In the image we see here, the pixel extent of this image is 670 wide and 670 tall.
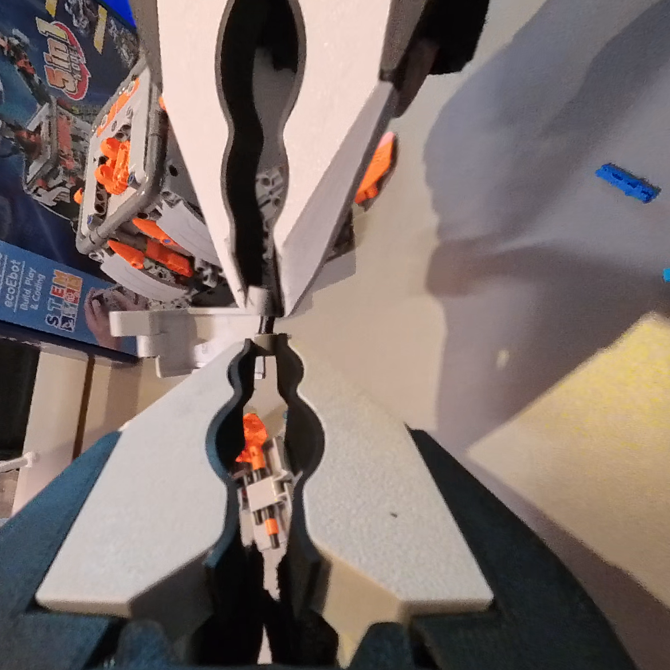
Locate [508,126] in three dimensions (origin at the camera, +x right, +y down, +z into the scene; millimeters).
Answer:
(79, -97, 249)

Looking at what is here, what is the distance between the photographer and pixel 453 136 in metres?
0.267

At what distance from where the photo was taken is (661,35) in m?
0.220

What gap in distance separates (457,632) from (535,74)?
0.258m

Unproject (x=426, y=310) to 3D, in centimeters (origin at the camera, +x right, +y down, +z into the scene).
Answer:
(4.3, -1.0, 24.7)

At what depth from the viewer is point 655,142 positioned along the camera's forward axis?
0.209m

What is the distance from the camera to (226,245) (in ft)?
0.433

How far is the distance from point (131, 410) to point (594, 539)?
1.179ft

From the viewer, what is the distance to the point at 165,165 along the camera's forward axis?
229mm

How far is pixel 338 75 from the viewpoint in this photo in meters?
0.114

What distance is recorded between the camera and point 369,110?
115 millimetres

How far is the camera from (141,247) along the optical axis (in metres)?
0.270

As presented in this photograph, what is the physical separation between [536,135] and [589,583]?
0.191m

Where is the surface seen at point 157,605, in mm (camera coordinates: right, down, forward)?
(-25, 38, 57)

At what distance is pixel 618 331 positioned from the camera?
7.69 inches
